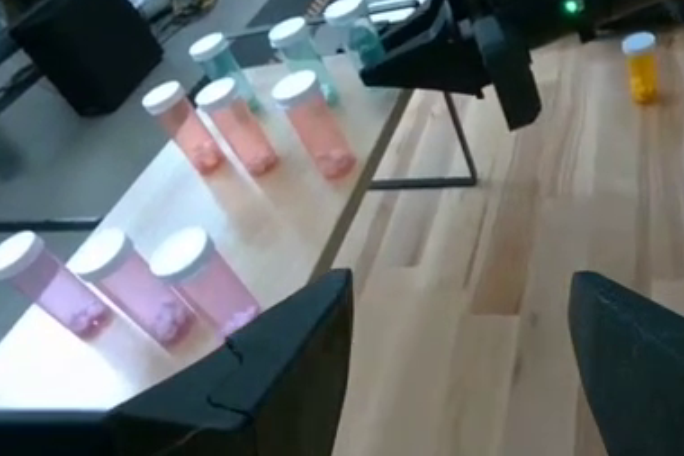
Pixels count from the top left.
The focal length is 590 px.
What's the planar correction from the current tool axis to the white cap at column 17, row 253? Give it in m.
It's 0.208 m to the left and 0.067 m down.
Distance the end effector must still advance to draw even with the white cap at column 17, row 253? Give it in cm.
I'd say 16.0 cm.
